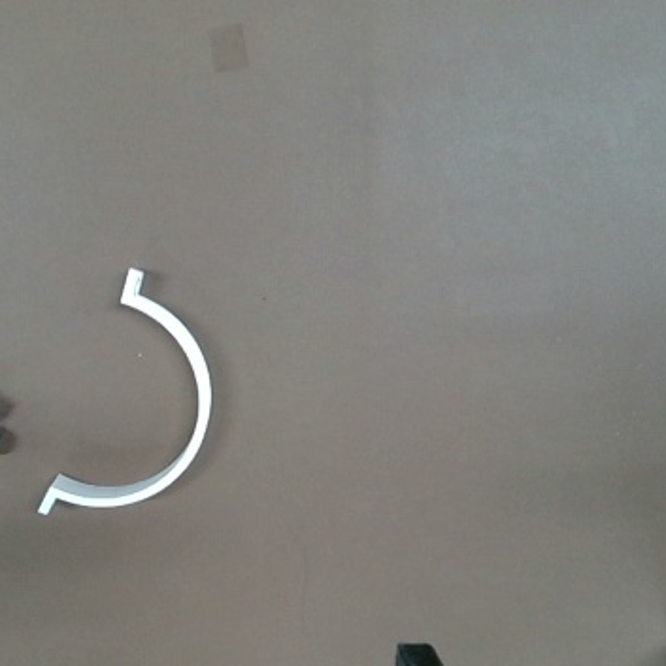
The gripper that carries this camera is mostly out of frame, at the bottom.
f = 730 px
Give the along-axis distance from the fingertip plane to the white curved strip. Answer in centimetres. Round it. About 38 centimeters.
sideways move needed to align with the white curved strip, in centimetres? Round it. Left: 11 centimeters.
